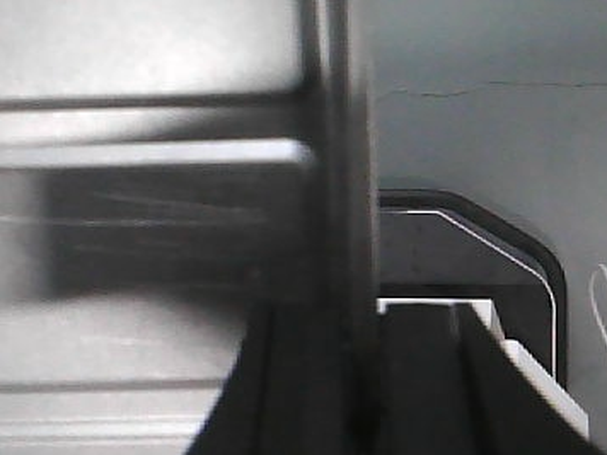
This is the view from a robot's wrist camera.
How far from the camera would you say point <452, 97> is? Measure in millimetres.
Point <452, 97> appears at a camera distance of 977 millimetres.
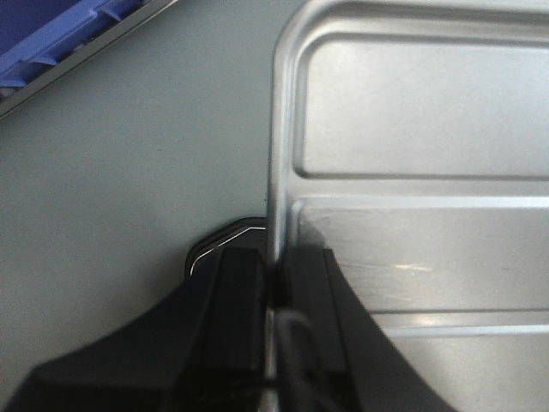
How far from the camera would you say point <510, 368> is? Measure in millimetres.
Point <510, 368> appears at a camera distance of 151 millimetres.
